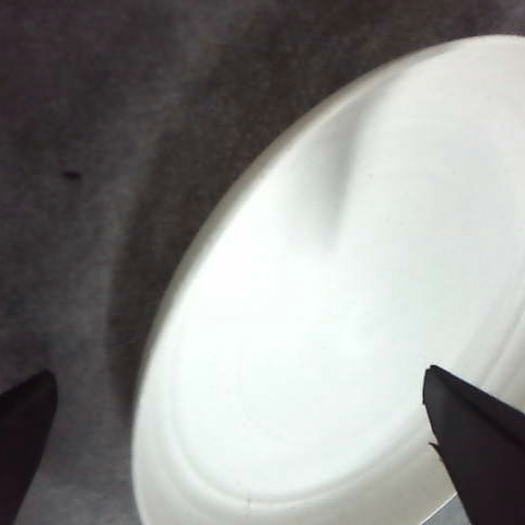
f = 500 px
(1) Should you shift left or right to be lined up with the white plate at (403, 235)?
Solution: Right, I think.
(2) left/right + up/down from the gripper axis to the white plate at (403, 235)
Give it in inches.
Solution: Move the gripper 2.1 in right and 0.8 in up.
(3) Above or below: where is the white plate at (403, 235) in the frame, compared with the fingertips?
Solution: The white plate at (403, 235) appears above the fingertips in the frame.
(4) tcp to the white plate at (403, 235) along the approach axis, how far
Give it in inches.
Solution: 2.3 in ahead.
